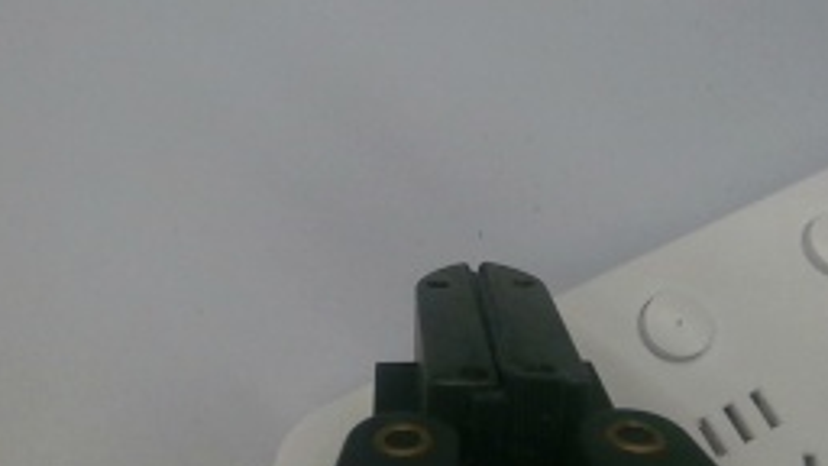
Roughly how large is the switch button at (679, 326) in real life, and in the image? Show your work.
Actual size ~ 1.5 cm
Edges: (638, 326), (713, 326)
Size in the image = 713 - 638 = 75 px
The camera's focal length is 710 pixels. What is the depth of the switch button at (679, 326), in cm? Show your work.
Distance = focal length * actual size / size in the image = 710 * 1.5 / 75 = 14.2 cm
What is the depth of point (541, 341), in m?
0.084
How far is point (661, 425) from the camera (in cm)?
7.2
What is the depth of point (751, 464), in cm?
13.3
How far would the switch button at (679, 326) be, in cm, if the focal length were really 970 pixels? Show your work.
Distance = focal length * actual size / size in the image = 970 * 1.5 / 75 = 19.4 cm
